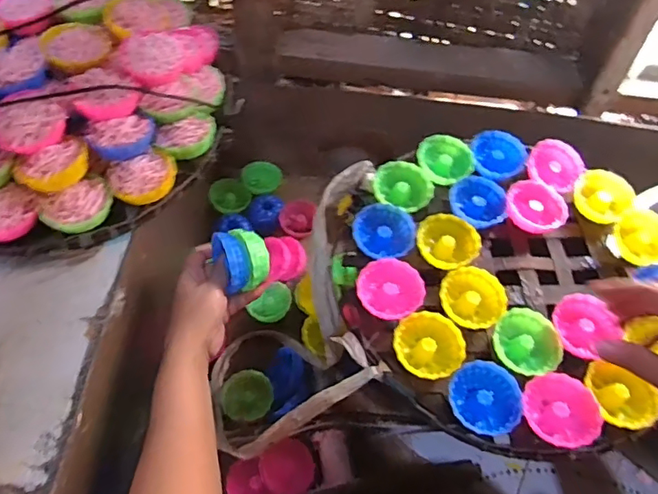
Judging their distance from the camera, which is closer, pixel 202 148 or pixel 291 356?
pixel 202 148

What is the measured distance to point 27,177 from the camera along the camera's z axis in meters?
0.440

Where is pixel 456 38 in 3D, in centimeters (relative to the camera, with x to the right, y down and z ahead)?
(20.7, -33.8, 83.1)

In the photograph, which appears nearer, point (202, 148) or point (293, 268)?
point (202, 148)

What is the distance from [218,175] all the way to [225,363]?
32.2 centimetres

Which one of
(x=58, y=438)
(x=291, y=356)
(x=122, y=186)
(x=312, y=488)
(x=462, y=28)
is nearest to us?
(x=58, y=438)

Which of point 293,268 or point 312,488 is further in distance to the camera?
point 293,268

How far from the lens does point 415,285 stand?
492mm

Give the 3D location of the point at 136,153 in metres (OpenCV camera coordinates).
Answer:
(-0.181, -0.088, 0.485)

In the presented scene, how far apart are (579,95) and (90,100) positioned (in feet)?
2.385

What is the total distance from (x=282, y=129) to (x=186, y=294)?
371 millimetres

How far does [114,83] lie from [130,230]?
5.43 inches

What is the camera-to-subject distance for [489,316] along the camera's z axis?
50.0cm

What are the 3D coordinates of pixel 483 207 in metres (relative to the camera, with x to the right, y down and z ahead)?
(0.172, -0.044, 0.567)

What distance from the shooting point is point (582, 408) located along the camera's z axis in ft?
1.444

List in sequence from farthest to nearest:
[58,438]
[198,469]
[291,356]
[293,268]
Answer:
[293,268]
[291,356]
[198,469]
[58,438]

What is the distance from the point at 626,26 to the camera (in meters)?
0.736

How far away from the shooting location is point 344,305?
20.21 inches

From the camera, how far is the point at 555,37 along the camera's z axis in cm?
79.6

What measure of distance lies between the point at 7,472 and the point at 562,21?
34.57 inches

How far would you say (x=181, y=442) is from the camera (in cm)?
43.0

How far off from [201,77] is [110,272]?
0.230m

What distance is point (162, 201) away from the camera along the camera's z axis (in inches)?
19.41
